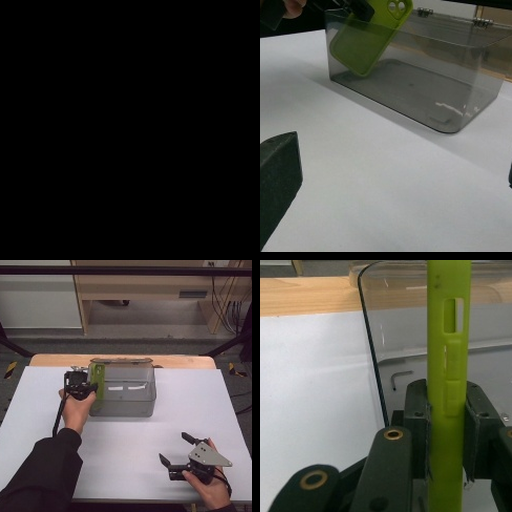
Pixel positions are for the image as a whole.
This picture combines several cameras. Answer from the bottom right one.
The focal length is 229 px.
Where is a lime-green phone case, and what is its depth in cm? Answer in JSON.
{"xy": [448, 349], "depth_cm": 8.5}
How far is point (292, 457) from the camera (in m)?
0.167
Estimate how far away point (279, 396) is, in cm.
19.1
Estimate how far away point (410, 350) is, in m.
0.236
